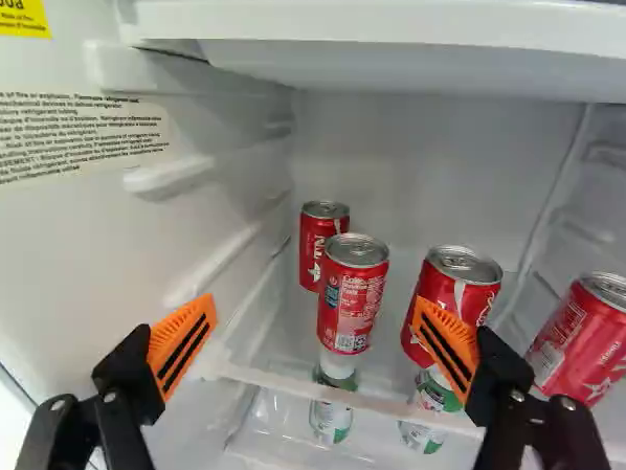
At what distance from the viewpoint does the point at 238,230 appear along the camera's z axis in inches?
10.32

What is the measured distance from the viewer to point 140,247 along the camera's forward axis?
15.1 cm

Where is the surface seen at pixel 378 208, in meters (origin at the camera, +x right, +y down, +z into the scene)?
(0.105, -0.041, 0.398)

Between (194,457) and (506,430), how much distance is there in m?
0.274

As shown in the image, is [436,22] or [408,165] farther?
[408,165]

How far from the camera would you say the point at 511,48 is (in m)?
0.093

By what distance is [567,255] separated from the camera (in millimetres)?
308

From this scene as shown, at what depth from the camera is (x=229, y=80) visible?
213 mm

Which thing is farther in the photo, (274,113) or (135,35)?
(274,113)

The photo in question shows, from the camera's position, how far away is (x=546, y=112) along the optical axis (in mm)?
301

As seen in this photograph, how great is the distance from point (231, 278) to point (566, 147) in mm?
440

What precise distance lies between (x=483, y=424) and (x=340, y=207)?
8.92 inches

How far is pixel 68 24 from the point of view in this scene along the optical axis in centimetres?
10.0

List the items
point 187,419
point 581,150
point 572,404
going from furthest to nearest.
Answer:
point 581,150 > point 187,419 > point 572,404

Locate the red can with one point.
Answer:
(468,290)

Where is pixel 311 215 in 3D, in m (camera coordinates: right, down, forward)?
(-0.001, -0.021, 0.270)

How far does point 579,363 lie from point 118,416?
0.285m

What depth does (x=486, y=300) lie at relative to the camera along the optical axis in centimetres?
17.9
